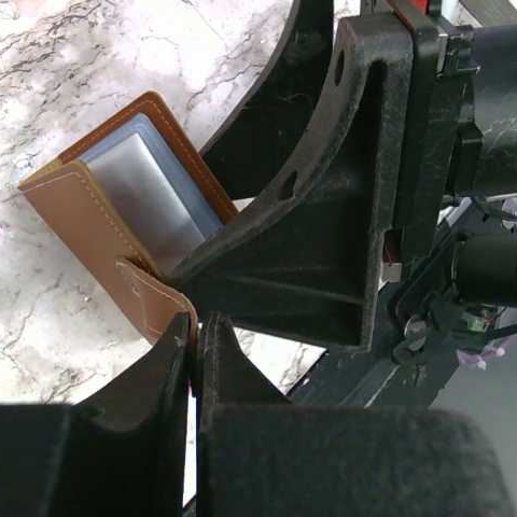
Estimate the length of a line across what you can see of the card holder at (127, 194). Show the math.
Real span ≈ 7.4 cm
Opposite edges: (89, 270), (214, 177)
Span in the image = √((214 − 89)² + (270 − 177)²) = 156 px
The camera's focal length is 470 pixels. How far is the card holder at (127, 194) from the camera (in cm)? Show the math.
Depth = focal length × real span / span in the image = 470 × 7.4 / 156 = 22.3 cm
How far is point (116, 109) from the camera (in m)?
0.24
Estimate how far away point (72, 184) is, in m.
0.17
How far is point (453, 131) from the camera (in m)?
0.13
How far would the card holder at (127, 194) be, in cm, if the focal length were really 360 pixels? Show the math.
Depth = focal length × real span / span in the image = 360 × 7.4 / 156 = 17.1 cm
